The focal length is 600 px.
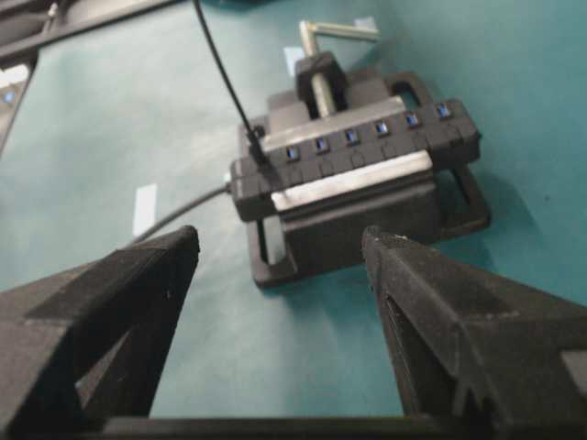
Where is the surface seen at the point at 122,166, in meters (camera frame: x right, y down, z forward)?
(-0.157, -0.058, 0.555)

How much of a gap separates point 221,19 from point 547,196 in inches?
18.25

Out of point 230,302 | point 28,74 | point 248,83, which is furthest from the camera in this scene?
point 28,74

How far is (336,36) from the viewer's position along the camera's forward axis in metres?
0.57

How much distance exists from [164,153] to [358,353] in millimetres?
290

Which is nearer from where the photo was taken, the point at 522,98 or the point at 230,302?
the point at 230,302

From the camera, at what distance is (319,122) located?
42.4cm

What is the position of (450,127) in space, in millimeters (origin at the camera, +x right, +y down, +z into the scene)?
(103, -65, 384)

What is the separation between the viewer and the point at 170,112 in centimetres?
59.8

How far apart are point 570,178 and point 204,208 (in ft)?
0.89

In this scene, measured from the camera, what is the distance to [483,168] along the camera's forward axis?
16.95 inches

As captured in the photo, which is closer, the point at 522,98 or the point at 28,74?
the point at 522,98

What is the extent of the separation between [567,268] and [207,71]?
0.42 m

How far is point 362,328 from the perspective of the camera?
1.196 ft

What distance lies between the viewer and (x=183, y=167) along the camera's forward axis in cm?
52.8

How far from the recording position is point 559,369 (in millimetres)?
76

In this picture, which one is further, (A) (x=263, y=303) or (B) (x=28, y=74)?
(B) (x=28, y=74)

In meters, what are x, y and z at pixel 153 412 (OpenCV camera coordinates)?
(-0.084, 0.113, 0.363)

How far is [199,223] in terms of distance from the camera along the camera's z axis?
1.547 ft

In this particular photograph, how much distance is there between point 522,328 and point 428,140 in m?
0.31

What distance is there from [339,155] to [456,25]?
0.851 ft

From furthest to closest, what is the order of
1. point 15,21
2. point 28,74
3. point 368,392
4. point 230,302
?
point 15,21 → point 28,74 → point 230,302 → point 368,392

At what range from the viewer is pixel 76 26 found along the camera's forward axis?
31.50 inches
